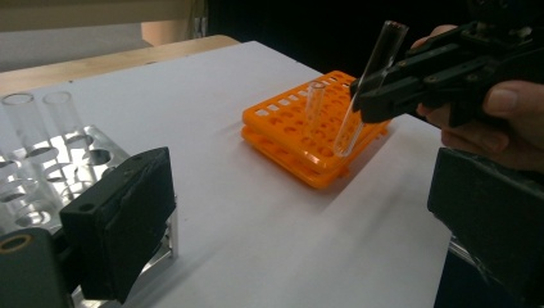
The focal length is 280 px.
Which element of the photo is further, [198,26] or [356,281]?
[198,26]

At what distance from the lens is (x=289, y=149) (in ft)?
0.984

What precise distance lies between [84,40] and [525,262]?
2.495 meters

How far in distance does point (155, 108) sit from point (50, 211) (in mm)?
242

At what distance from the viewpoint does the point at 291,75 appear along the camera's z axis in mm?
546

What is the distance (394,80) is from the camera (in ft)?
0.684

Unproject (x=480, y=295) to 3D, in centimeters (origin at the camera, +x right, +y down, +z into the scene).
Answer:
(18.9, 12.8, 25.0)

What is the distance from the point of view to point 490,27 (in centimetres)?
19.1

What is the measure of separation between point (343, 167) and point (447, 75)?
16.1 centimetres

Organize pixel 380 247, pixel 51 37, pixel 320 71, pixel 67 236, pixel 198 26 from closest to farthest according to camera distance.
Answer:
pixel 67 236 < pixel 380 247 < pixel 320 71 < pixel 198 26 < pixel 51 37

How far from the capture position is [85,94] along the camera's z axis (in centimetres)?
36.9

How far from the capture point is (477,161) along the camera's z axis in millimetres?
76

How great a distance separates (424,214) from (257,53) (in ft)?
1.468

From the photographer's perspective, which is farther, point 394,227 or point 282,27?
point 282,27

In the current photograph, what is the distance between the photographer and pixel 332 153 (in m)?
0.298

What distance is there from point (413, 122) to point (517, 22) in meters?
0.337

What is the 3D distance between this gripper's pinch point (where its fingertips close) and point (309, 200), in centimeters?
20.1

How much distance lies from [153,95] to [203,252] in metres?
0.260

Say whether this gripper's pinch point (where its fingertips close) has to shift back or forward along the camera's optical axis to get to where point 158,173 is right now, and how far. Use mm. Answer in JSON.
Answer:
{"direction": "back", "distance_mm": 29}

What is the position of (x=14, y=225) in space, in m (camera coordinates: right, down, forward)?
(-0.136, 0.038, 0.147)

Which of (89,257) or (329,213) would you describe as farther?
(329,213)

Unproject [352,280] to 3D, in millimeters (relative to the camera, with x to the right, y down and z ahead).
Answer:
(70, 110, 242)

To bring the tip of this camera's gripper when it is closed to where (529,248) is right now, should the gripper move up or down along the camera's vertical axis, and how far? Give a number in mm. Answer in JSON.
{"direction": "down", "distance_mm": 19}

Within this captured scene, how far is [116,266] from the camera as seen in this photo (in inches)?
2.51

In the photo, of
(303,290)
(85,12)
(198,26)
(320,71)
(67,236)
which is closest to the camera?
(67,236)

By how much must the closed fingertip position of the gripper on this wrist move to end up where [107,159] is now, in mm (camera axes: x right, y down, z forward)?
(-126, 2, 84)

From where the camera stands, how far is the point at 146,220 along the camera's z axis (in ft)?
0.250
